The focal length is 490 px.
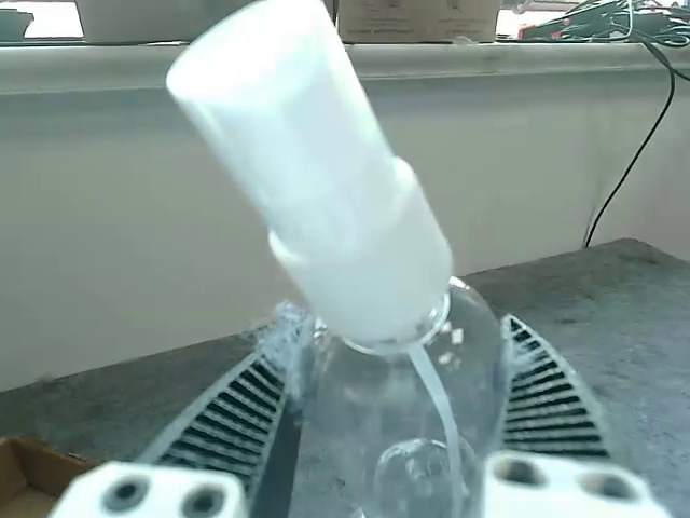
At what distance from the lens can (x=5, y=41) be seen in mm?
316

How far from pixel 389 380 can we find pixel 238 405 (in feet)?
0.099

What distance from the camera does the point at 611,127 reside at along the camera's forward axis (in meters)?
0.606

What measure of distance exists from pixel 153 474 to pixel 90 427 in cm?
36.3

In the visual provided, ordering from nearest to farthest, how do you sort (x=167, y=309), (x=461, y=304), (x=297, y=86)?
(x=297, y=86)
(x=461, y=304)
(x=167, y=309)

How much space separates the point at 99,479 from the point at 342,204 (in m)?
0.056

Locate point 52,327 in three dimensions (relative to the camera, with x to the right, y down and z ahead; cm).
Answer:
(-24.9, 5.8, 41.6)

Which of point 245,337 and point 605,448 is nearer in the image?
point 605,448

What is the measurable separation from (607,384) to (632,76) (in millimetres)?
387

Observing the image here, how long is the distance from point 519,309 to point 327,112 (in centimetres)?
51.5

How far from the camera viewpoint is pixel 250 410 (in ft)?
0.314

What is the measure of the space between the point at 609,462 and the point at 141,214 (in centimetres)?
40.4

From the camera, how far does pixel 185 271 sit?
17.59 inches

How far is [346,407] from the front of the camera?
102 mm

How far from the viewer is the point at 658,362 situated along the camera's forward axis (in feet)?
1.463

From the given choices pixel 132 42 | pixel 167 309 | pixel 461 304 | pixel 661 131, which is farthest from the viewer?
pixel 661 131

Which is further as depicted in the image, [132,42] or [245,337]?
[245,337]

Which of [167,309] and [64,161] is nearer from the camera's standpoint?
[64,161]

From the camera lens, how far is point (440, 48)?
0.437 m

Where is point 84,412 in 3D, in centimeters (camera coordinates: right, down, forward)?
(-21.1, 12.5, 39.7)

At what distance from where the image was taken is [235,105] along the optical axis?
2.44 inches

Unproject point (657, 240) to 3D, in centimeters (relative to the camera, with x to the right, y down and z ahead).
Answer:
(47.1, -2.9, 73.5)

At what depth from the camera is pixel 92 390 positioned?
0.422 meters
